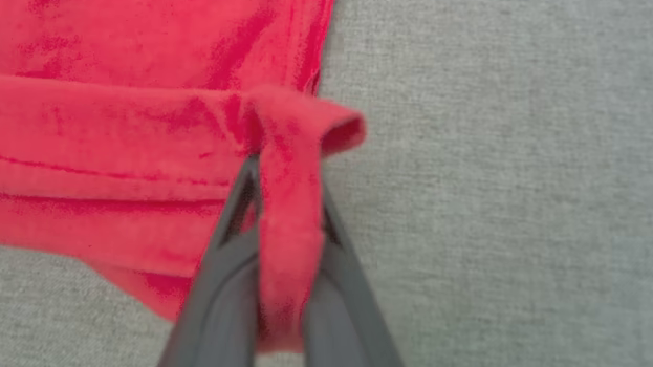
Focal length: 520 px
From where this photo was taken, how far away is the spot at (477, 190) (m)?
~0.168m.
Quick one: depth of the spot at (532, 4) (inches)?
~7.5in.
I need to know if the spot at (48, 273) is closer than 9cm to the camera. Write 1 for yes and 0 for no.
0
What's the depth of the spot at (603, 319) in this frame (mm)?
~159mm.
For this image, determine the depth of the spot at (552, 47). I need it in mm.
~184mm.
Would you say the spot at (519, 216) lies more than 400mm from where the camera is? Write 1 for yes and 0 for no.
0
